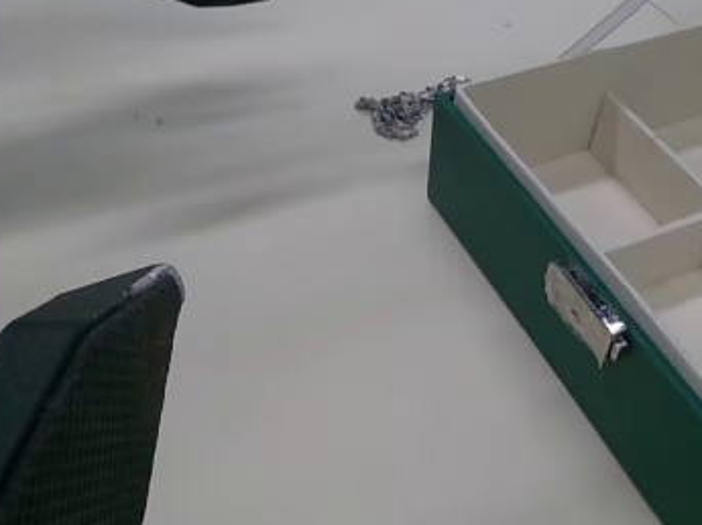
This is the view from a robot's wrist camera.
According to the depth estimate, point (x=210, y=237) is 13.5 inches from the camera.
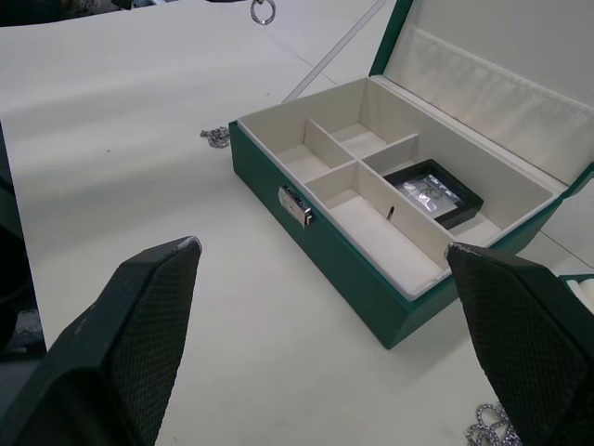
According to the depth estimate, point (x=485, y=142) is 12.2 inches from the camera.
